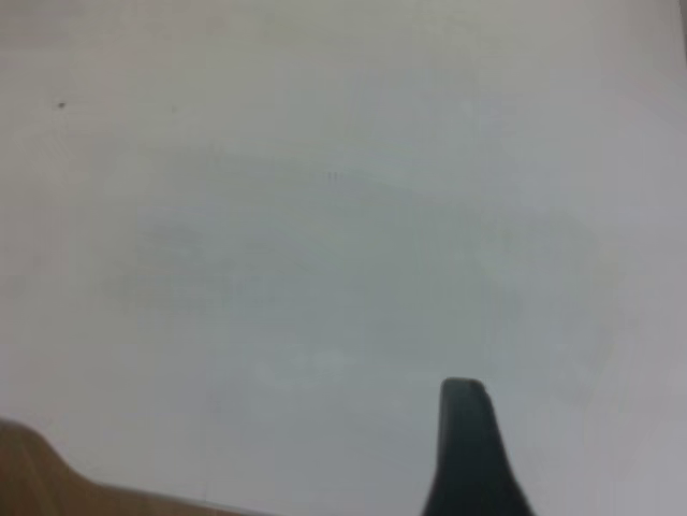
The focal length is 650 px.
Input: distance camera the spot at (483, 461)
I need it in inches. Round it. Number only.
Output: 4
Input: distance camera the spot at (313, 41)
I need it in inches. Round it. Number only.
Output: 22
Input: distance camera the spot at (382, 442)
I need it in inches. Round it. Number only.
Output: 16
Input: distance camera the spot at (253, 106)
I need it in inches. Round it. Number only.
Output: 21
